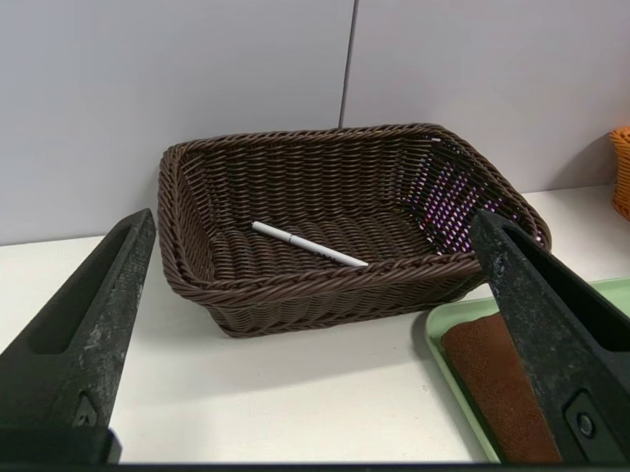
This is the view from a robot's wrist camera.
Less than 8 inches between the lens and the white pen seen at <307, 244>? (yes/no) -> no
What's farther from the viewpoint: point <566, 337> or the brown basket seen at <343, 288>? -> brown basket seen at <343, 288>
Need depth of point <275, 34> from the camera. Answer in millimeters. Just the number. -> 361
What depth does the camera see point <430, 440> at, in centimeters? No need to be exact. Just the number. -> 31
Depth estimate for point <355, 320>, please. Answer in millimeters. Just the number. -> 382
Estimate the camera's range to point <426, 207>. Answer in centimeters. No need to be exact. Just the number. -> 47
